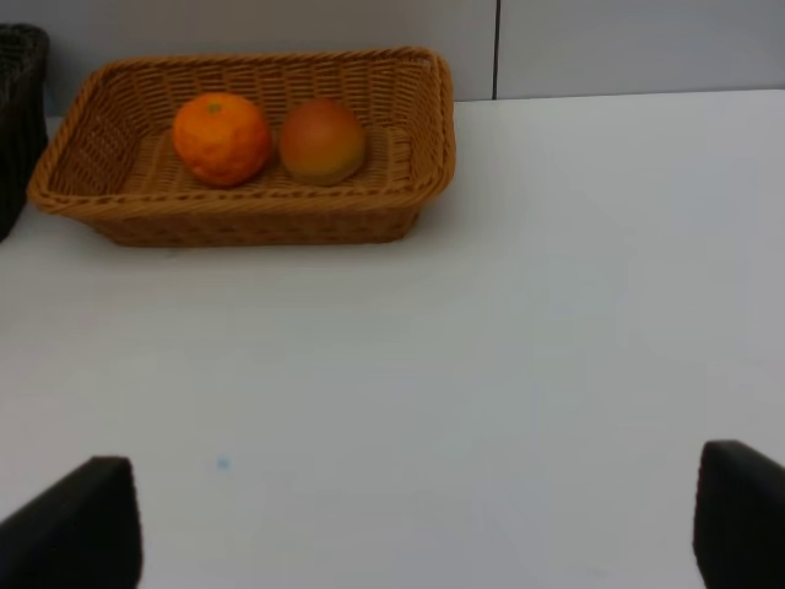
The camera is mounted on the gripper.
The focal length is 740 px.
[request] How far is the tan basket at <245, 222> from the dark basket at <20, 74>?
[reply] approximately 0.212 m
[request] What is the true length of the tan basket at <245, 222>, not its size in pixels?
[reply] approximately 0.300 m
